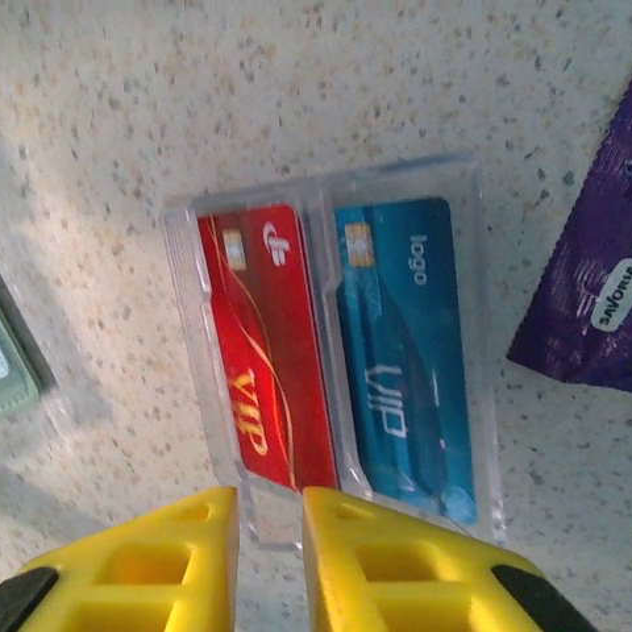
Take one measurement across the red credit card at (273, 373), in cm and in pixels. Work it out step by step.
Actual size: about 8.6 cm
Opposite edges: (247, 210), (291, 487)
Size in pixels = sqrt((291 - 247)^2 + (487 - 210)^2) = 280 px
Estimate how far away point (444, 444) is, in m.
0.131
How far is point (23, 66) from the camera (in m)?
0.166
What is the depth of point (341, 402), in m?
0.138
